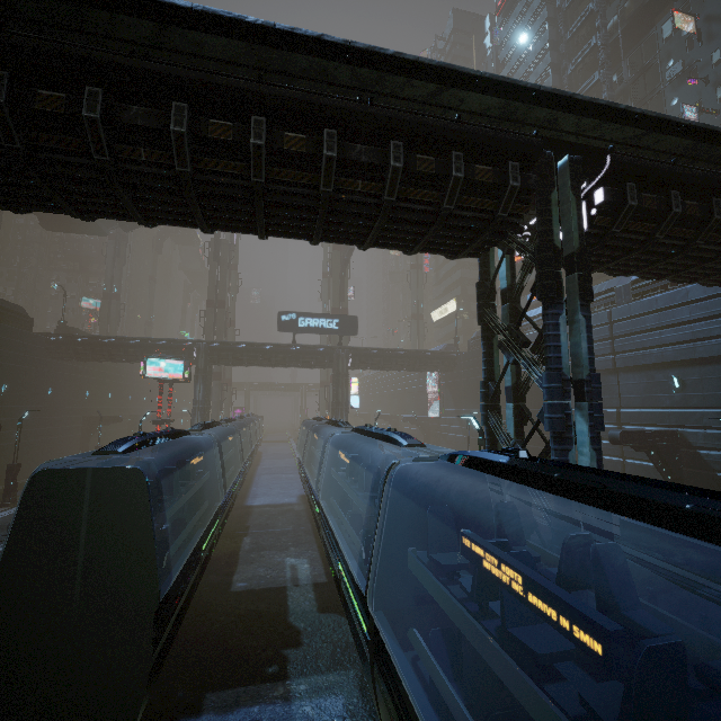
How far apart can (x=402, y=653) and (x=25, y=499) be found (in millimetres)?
7196

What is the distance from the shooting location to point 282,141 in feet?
22.4

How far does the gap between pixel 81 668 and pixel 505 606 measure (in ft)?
25.4

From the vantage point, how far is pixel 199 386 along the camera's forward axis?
1414 inches

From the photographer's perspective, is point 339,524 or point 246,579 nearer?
point 339,524

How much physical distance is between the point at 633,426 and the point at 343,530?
17.5 m

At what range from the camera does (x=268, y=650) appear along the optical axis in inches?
412

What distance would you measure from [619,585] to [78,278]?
286 ft

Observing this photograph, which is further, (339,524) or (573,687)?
(339,524)

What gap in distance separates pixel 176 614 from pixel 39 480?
14.7 ft

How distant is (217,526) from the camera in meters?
14.4

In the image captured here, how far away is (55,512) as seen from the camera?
6758 mm

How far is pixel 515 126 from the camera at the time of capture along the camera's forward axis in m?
8.02

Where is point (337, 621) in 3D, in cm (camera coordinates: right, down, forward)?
(-76, 861, 1191)

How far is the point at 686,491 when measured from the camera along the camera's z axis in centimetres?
280

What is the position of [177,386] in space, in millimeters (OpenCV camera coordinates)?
(-37578, 5434, 74000)

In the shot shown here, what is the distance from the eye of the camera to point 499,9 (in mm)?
50375

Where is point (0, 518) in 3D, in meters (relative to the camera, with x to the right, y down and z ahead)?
(-19.02, 8.36, 19.05)

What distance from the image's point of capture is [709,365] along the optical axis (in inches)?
661

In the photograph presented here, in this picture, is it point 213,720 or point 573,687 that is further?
point 213,720

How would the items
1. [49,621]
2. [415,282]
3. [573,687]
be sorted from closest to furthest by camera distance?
[573,687] → [49,621] → [415,282]

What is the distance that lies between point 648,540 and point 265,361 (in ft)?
111

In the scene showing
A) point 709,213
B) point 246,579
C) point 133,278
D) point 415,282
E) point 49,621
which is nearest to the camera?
point 49,621
